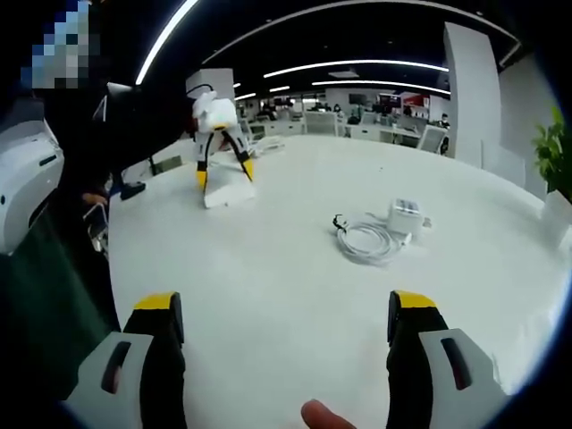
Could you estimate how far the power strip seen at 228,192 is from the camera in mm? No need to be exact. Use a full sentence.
By my estimate, the power strip seen at 228,192 is 330 millimeters from the camera.
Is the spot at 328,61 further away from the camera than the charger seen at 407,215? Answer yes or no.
Yes
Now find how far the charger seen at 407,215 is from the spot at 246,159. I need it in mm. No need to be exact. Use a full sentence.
The spot at 246,159 and the charger seen at 407,215 sit about 330 millimeters from each other.
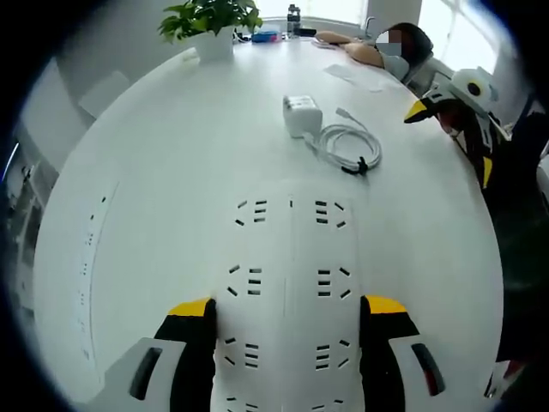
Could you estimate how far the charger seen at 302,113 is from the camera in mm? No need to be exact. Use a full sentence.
By my estimate, the charger seen at 302,113 is 162 millimeters from the camera.
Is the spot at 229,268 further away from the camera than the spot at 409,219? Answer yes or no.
No
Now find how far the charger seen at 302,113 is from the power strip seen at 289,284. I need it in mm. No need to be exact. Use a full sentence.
The power strip seen at 289,284 and the charger seen at 302,113 sit about 158 millimeters from each other.
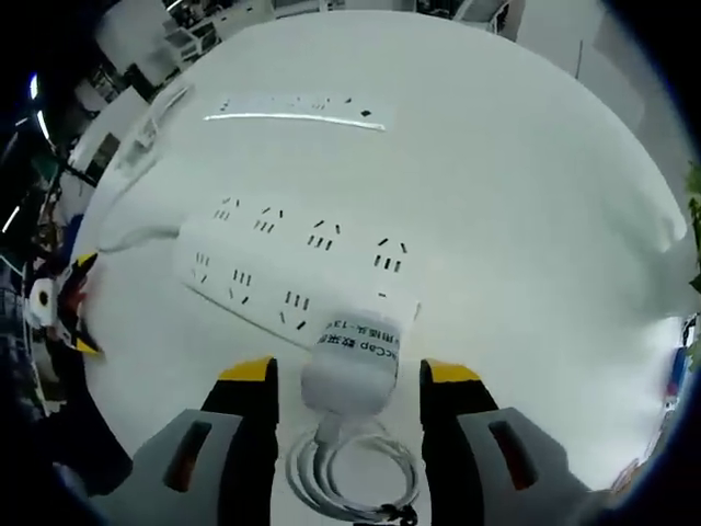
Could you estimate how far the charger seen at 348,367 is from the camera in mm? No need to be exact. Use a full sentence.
By my estimate, the charger seen at 348,367 is 81 millimeters from the camera.
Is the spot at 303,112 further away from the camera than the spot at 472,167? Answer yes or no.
Yes
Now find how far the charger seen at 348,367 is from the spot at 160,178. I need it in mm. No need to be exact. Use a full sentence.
The spot at 160,178 and the charger seen at 348,367 sit about 379 millimeters from each other.
